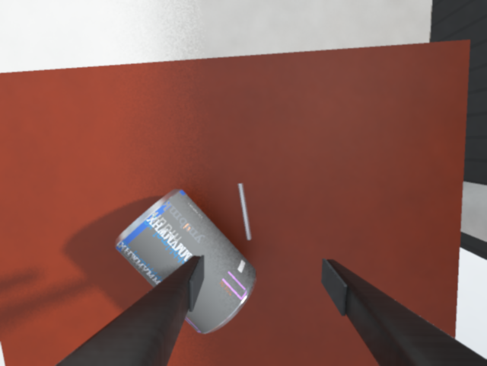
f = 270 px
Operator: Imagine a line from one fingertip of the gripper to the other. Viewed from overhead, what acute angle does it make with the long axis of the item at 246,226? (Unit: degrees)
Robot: 80°
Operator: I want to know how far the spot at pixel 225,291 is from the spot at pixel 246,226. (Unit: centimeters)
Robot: 7.5 centimeters
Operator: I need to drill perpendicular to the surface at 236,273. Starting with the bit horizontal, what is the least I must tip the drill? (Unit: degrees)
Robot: 34°
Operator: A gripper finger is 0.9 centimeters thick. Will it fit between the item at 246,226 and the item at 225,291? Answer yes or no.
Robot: Yes
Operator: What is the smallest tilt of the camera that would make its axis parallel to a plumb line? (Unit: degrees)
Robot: 8°
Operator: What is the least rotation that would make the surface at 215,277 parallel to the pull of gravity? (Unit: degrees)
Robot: 58°
